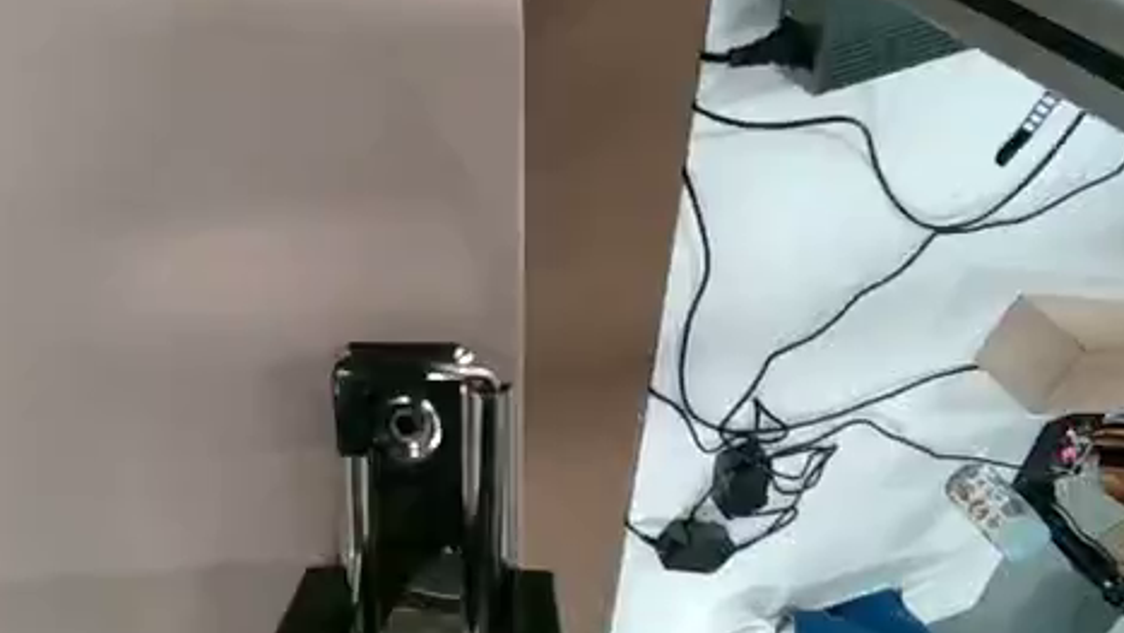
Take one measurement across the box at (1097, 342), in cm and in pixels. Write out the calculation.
Physical span ~ 12.3 cm
Endpoints: (1097, 299), (1097, 412)
Apparent span = 412 - 299 = 113 px
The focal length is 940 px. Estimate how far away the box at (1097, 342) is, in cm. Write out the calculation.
Depth = focal length * physical span / apparent span = 940 * 12.3 / 113 = 102.3 cm
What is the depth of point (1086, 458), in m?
1.243
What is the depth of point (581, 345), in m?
0.799
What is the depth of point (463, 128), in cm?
14.6
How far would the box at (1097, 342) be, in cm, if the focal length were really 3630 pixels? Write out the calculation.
Depth = focal length * physical span / apparent span = 3630 * 12.3 / 113 = 395.1 cm
